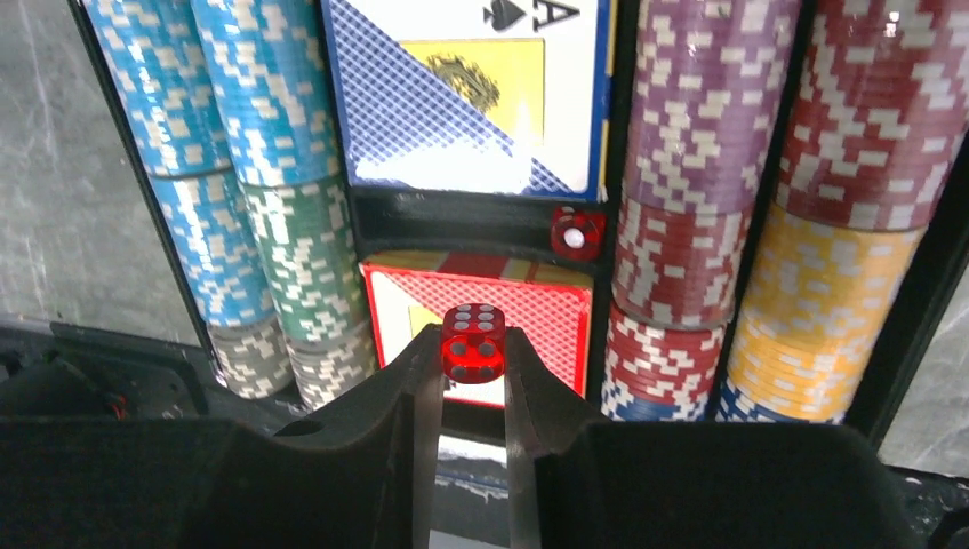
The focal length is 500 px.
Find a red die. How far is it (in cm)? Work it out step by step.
Position in the image: (472, 328)
Edges: (472, 383), (474, 305)
Apparent size = √((474 − 472)² + (383 − 305)²) = 78 px
Physical size ≈ 2.2 cm
Distance from the camera = focal length × physical size / apparent size = 500 × 2.2 / 78 = 14.1 cm
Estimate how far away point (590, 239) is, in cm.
17.5
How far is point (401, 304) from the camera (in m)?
0.203
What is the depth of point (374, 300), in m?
0.205
